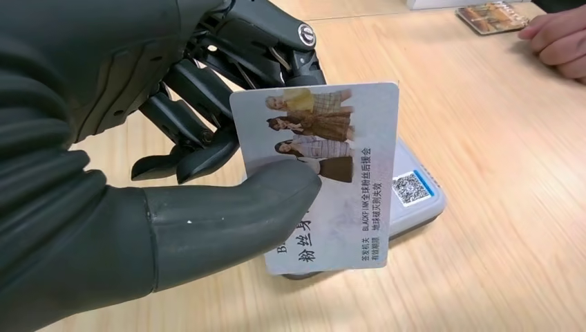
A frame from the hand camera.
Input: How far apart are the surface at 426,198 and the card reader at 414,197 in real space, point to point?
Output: 8 mm
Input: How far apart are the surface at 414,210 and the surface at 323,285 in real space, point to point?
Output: 75 mm
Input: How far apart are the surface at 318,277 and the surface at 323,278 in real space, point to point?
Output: 3 mm
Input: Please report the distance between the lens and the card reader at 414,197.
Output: 195 mm
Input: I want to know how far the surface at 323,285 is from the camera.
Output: 188 mm
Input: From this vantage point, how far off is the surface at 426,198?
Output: 196 mm
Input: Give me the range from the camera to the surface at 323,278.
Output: 190 mm
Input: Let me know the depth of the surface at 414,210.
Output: 190 mm
